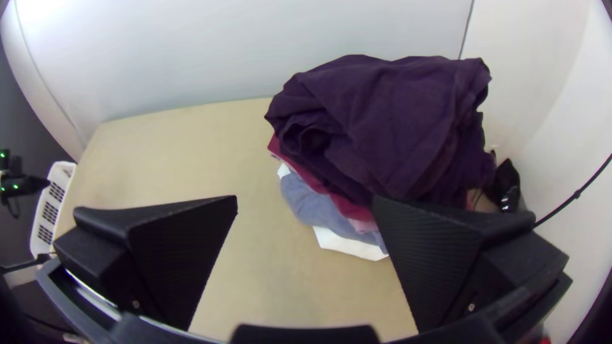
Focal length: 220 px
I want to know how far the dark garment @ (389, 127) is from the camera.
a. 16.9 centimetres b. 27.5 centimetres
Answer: a
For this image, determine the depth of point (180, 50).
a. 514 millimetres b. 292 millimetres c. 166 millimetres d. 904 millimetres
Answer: a
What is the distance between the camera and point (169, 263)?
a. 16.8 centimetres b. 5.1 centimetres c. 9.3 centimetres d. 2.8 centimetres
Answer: b
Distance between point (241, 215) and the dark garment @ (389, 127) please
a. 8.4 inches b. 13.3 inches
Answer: b
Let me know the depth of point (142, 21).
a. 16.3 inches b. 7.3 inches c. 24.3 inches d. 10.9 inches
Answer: a
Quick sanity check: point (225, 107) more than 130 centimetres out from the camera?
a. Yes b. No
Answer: b
